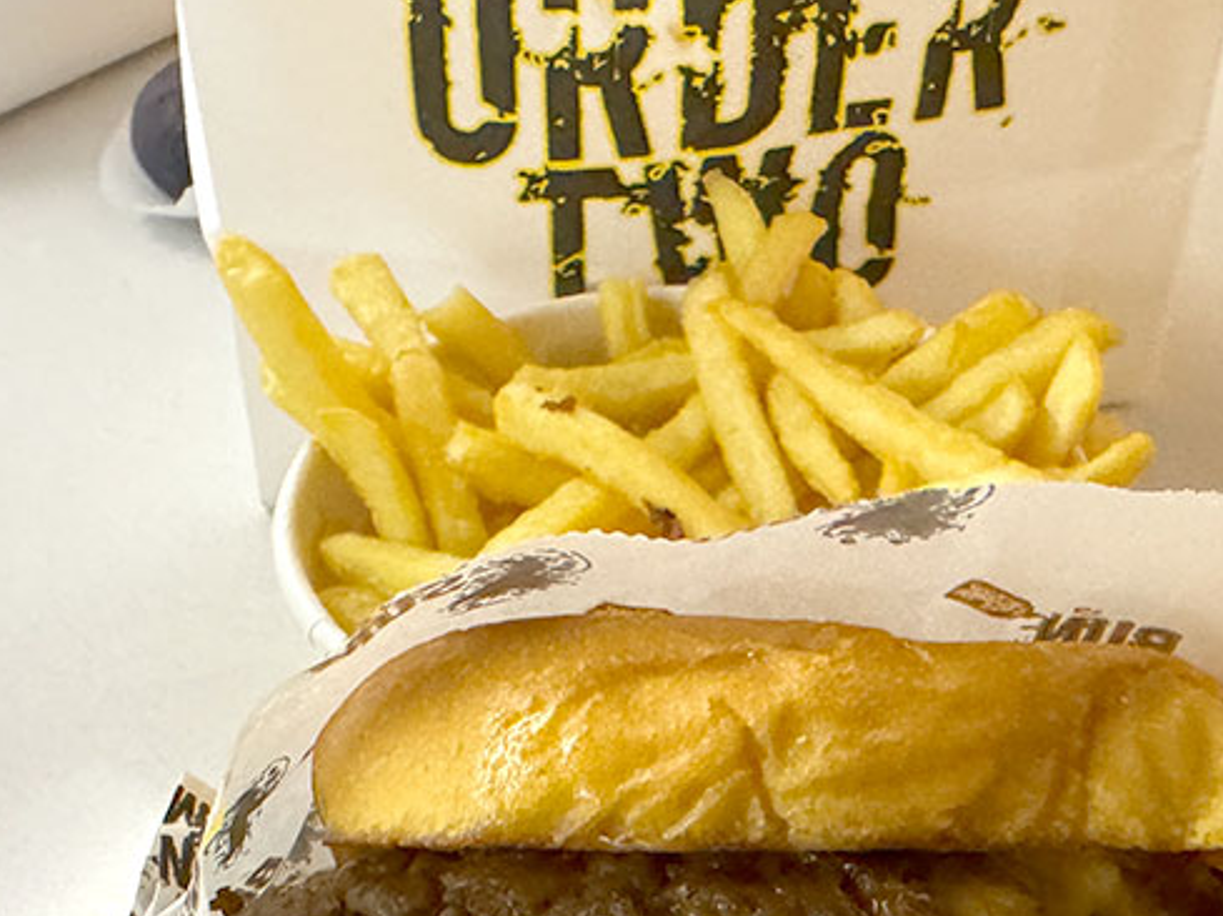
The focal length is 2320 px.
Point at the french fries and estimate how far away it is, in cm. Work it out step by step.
Pixel: (666, 406)
Endpoints: (291, 414), (1101, 384)
Span in the image = √((1101 − 291)² + (414 − 384)²) = 811 px
True span ≈ 10.0 cm
Distance = focal length × true span ÷ span in the image = 2320 × 10.0 ÷ 811 = 28.6 cm
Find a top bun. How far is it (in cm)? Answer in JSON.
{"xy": [794, 744], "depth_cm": 22.1}
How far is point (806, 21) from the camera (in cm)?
30.2
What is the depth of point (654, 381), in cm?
29.7
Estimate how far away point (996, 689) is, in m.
0.225
